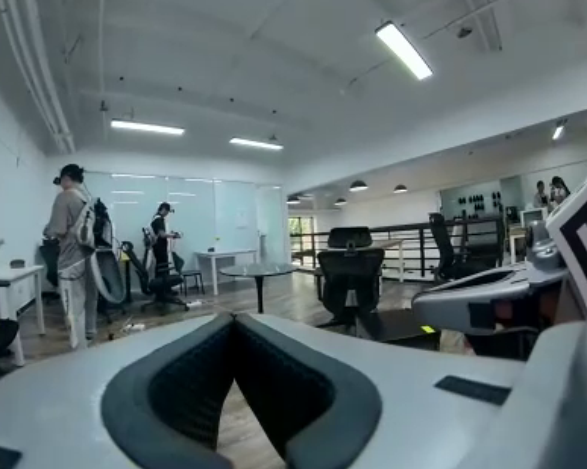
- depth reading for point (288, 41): 2.62 metres
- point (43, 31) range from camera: 0.95 metres
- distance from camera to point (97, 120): 2.97 metres
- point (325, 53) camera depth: 2.96 metres
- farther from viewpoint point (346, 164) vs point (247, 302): point (346, 164)
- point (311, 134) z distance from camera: 5.41 metres
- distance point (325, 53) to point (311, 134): 2.47 metres
